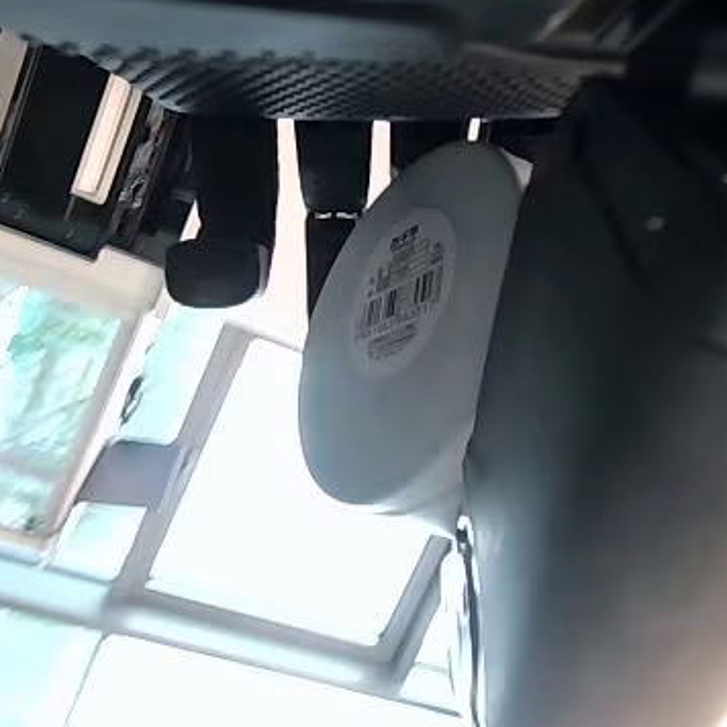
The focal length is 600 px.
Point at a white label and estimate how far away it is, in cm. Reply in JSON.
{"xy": [401, 280], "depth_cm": 9.7}
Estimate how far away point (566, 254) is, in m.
0.055
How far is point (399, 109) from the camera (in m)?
0.095
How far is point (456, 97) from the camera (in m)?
0.087
